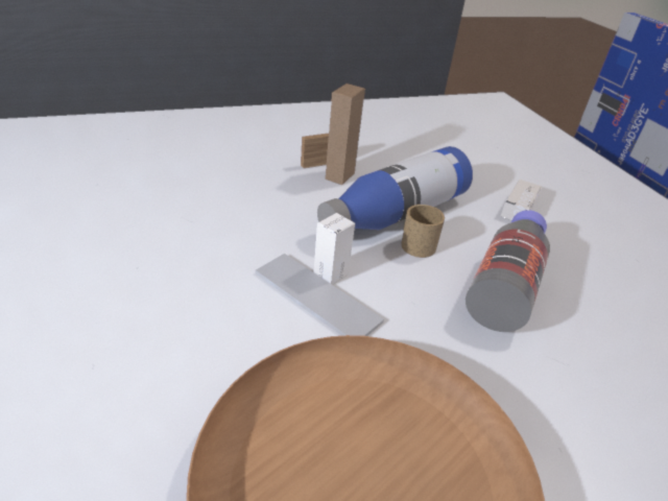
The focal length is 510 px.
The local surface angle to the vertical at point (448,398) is 59°.
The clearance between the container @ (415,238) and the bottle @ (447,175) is 0.7 cm.
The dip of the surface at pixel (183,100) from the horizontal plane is 90°.
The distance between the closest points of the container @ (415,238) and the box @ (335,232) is 6.2 cm.
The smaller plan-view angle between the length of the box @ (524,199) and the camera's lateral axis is 60°.
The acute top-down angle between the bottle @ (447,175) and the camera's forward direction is 47°.
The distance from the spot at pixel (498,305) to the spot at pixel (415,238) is 9.6 cm.
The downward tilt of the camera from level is 38°.
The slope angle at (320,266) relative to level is 90°.
